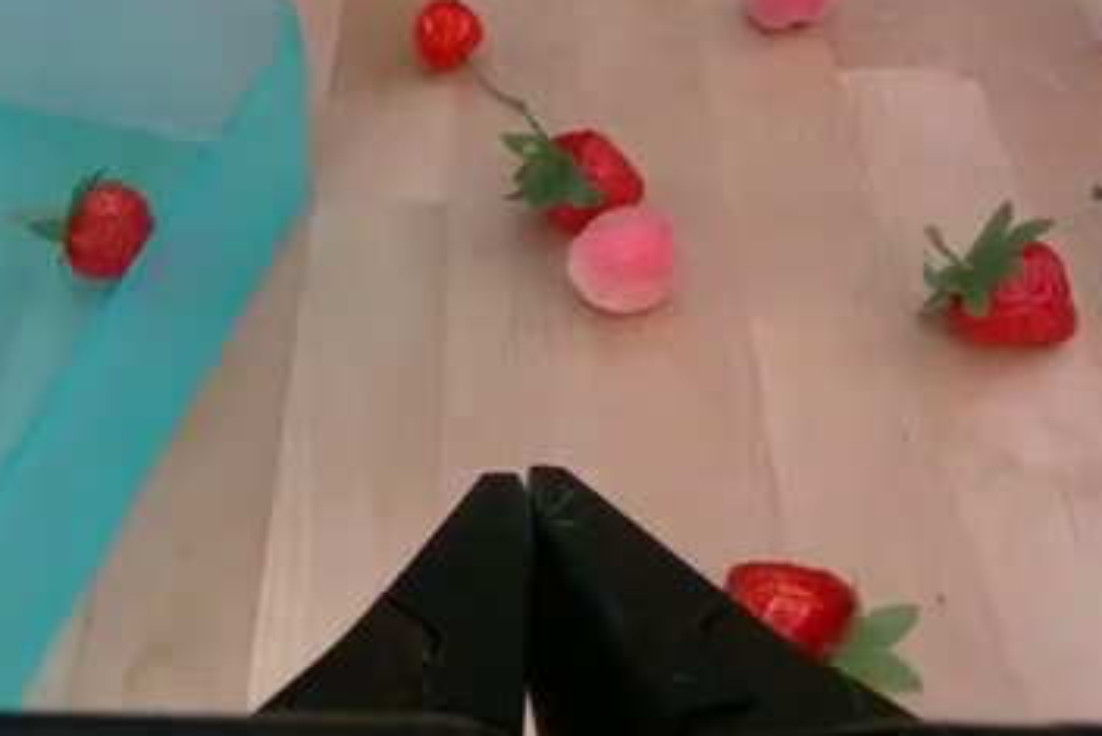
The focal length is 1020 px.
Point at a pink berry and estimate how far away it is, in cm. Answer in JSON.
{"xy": [621, 252], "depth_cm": 30.2}
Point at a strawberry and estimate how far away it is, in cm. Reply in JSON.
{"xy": [1003, 299], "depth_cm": 28.0}
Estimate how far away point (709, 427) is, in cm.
29.2
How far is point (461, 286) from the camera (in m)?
0.329
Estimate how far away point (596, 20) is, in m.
0.400
